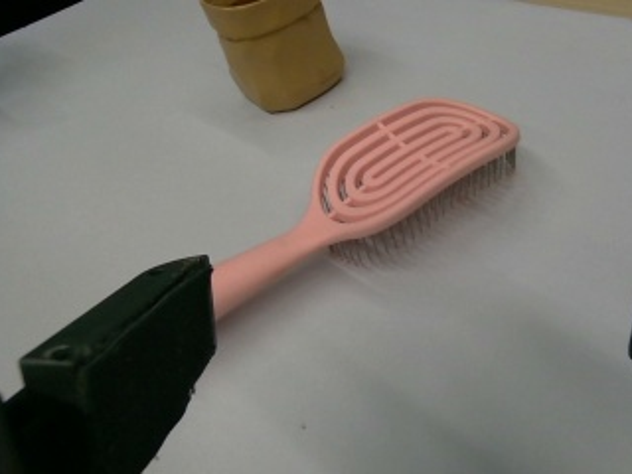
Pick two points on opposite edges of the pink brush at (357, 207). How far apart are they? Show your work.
True span ≈ 5.6 cm
Edge pixels: (325, 156), (380, 245)
Span in pixels = √((380 - 325)² + (245 - 156)²) = 105 px
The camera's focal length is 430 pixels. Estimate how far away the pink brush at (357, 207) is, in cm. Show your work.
Depth = focal length · true span / span in pixels = 430 · 5.6 / 105 = 22.9 cm
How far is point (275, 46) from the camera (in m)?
0.280
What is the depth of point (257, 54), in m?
0.282
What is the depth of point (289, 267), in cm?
20.2
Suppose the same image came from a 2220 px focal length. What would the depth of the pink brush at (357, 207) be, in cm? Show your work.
Depth = focal length · true span / span in pixels = 2220 · 5.6 / 105 = 118.4 cm
